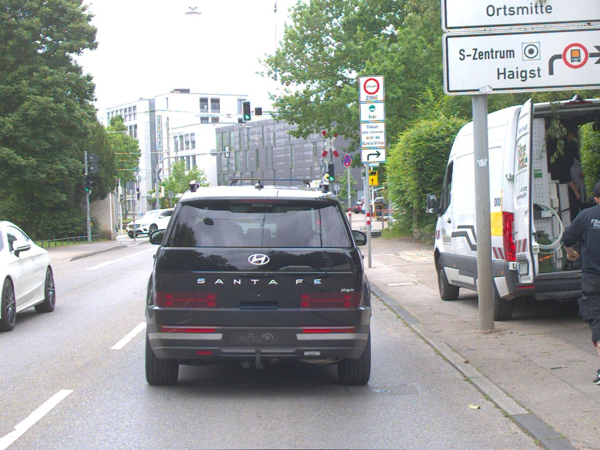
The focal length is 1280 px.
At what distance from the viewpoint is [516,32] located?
47.6ft

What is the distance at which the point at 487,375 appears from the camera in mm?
11442

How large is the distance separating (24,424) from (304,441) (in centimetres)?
206

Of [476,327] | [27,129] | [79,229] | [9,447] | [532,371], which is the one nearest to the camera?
[9,447]

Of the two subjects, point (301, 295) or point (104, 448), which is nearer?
point (104, 448)

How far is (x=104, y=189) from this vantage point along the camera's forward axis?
64052mm

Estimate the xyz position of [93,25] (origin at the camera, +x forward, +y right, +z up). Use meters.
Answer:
(50.62, -8.16, 7.83)

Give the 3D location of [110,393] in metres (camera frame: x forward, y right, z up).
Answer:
(10.54, -1.55, -1.37)

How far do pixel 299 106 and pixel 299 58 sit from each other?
241cm

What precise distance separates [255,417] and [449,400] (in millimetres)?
1707

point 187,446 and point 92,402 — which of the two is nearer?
point 187,446

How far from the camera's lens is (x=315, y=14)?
2084 inches

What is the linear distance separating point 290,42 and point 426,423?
48.4 metres

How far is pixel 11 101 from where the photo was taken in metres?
50.7

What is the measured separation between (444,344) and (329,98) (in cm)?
3901

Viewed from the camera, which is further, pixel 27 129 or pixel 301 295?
pixel 27 129

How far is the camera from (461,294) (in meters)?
19.2

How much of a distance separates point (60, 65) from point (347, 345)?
42767mm

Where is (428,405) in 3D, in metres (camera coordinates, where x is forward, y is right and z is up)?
(10.18, 1.01, -1.42)

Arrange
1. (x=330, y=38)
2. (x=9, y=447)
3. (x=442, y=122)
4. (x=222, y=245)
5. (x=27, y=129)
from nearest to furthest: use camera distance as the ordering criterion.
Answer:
1. (x=9, y=447)
2. (x=222, y=245)
3. (x=442, y=122)
4. (x=27, y=129)
5. (x=330, y=38)

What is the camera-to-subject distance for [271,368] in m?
10.6

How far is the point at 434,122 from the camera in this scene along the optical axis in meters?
45.4

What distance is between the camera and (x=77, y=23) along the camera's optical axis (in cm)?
5112
